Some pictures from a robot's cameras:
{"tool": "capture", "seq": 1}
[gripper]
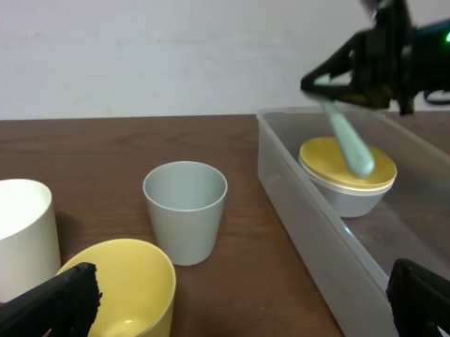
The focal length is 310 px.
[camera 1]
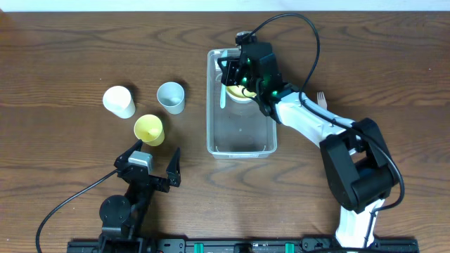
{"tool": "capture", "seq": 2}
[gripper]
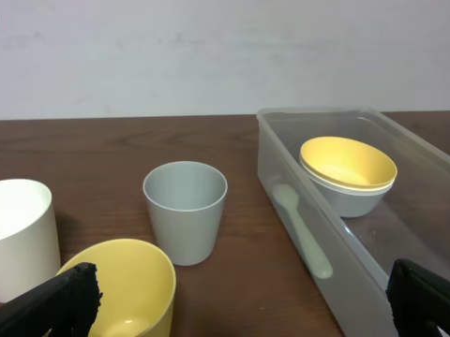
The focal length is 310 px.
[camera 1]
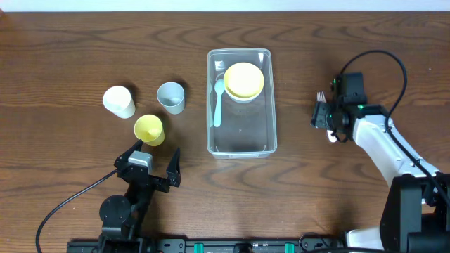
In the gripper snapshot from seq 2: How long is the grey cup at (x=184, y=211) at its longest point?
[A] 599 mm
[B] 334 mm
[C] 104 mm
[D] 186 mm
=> C
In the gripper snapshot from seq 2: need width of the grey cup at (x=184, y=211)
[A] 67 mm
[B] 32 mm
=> A
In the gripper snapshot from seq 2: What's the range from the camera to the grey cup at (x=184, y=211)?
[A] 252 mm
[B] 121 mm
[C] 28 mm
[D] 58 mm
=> A
